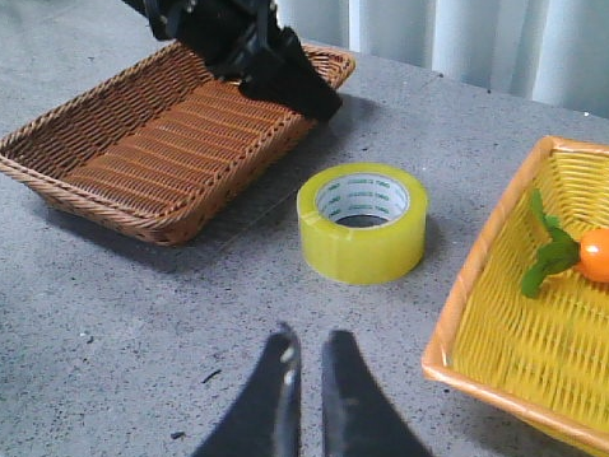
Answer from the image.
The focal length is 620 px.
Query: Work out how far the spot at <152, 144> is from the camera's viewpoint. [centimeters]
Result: Around 69.4 centimeters.
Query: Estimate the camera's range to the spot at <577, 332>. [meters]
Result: Around 0.451 meters.
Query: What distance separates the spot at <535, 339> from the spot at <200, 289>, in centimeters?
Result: Around 26.6 centimeters.
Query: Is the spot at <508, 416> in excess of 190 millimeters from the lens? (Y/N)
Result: Y.
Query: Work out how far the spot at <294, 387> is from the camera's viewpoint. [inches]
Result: Around 3.7 inches.
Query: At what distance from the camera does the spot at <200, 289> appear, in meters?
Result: Around 0.529 meters.
